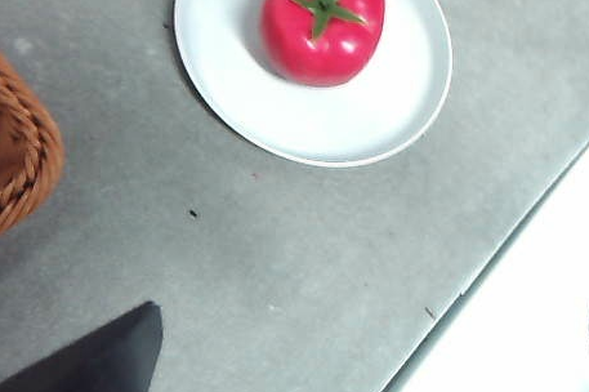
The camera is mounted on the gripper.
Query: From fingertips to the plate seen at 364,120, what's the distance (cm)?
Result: 28.2
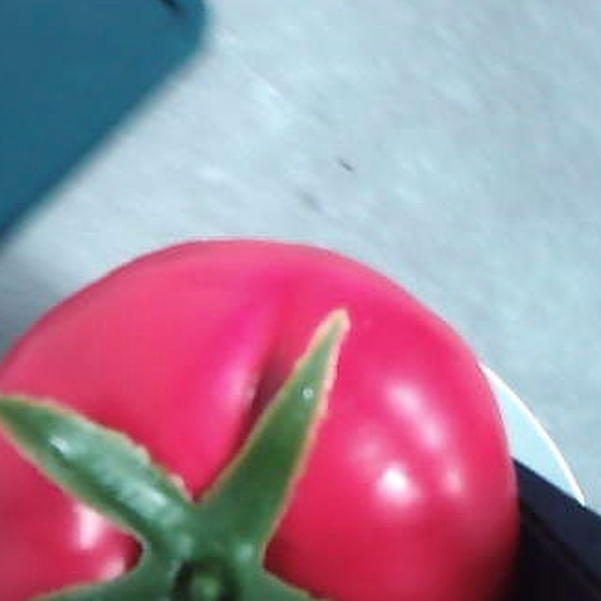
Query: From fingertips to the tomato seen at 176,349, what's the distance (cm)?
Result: 3.1
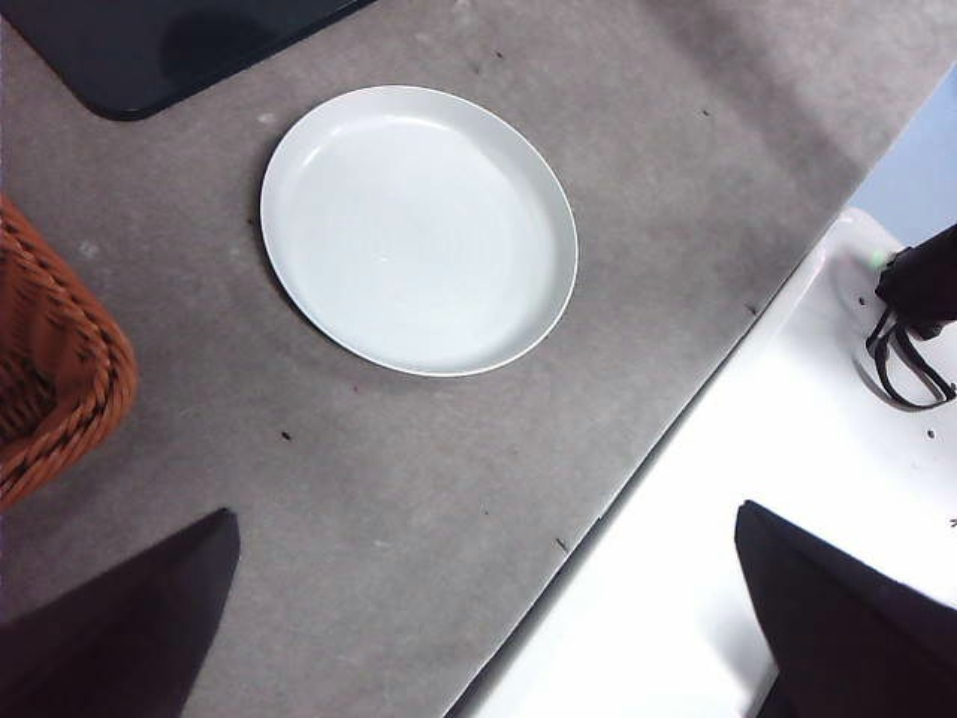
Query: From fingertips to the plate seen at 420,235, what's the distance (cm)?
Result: 30.5
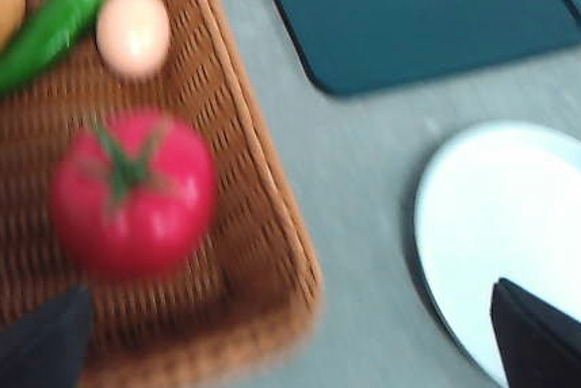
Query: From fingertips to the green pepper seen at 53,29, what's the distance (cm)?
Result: 29.4
